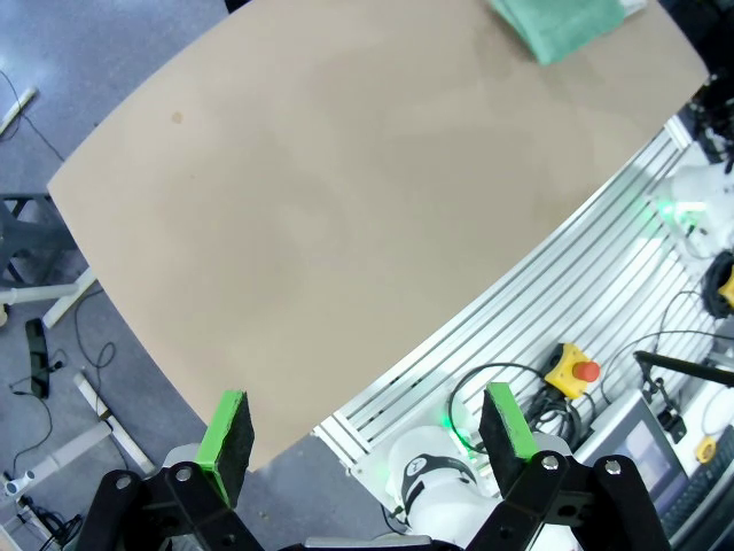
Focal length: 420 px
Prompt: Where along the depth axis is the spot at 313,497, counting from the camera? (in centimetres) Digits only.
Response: 149.5

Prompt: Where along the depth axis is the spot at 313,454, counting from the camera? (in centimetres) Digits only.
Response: 148.9

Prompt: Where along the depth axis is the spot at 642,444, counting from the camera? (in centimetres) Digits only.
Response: 69.4

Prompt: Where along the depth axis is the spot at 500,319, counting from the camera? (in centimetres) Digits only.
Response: 73.1

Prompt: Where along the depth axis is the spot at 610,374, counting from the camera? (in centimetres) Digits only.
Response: 74.6

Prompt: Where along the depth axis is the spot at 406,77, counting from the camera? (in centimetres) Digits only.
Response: 57.1

